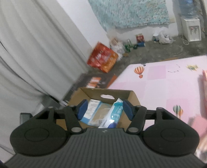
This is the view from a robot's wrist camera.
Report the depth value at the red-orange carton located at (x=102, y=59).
Around 61.1 inches.

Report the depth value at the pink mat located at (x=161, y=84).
Around 15.5 inches.

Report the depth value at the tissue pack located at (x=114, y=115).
Around 13.1 inches.

